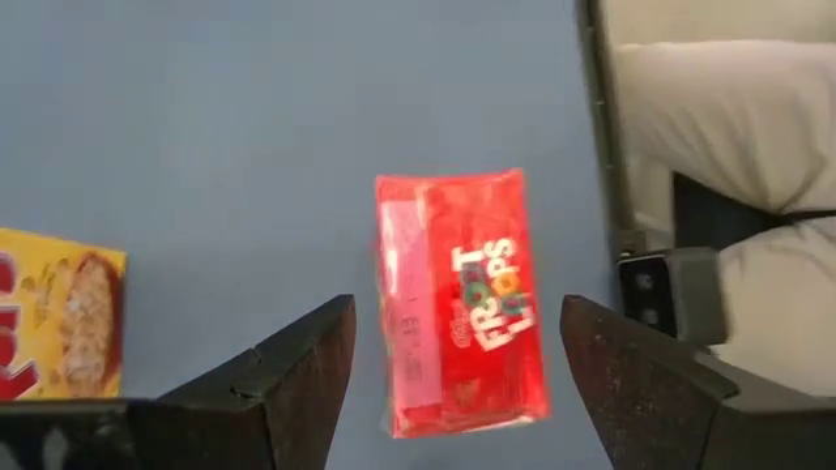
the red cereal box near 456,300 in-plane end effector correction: 1 mm left; 4 mm up
